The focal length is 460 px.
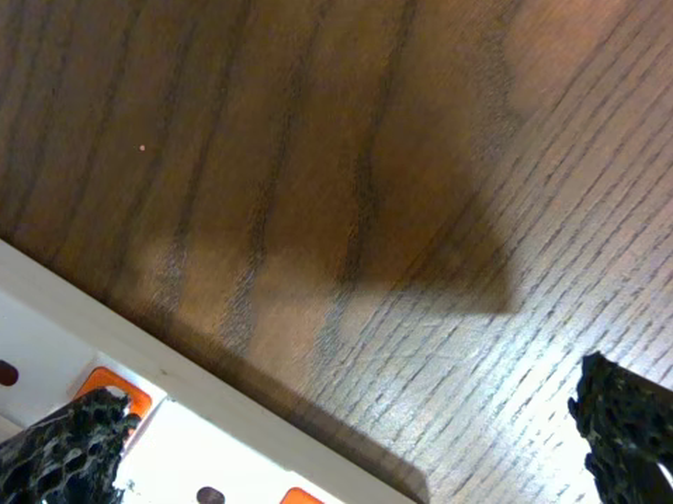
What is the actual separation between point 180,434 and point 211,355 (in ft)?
0.074

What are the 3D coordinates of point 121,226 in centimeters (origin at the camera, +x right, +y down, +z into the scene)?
(-5.4, -0.6, 11.4)

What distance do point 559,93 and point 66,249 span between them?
0.414 feet

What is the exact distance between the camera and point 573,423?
12.2 cm

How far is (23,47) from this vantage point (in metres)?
0.106

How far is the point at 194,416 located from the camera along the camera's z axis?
105 millimetres

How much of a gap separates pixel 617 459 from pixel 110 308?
0.119 metres

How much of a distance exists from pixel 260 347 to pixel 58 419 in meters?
0.051

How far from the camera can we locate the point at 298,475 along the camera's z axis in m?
0.108

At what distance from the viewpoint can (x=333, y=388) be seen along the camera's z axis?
4.81 inches

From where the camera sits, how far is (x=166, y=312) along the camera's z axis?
119 mm

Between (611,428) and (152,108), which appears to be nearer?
(611,428)

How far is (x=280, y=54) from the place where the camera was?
104mm

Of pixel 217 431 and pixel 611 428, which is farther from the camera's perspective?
pixel 217 431

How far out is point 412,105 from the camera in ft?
0.347

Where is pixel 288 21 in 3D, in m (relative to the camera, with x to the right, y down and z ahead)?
(-0.011, -0.052, 0.103)

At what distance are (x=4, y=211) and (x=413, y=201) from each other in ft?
0.340

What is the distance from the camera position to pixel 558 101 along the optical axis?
0.342ft

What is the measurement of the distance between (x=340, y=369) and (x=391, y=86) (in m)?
0.072

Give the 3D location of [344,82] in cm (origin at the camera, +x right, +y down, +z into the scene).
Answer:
(0.2, -3.9, 10.5)

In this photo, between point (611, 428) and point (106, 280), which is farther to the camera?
point (106, 280)
